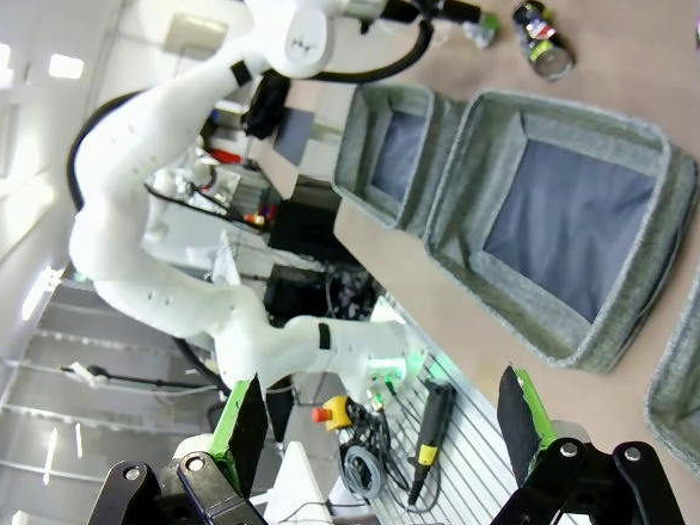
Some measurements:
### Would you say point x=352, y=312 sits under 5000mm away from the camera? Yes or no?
yes

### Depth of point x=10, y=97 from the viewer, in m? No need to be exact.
2.30m

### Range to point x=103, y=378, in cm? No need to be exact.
176cm

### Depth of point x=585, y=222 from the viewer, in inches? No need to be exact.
16in

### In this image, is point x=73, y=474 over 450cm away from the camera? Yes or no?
no

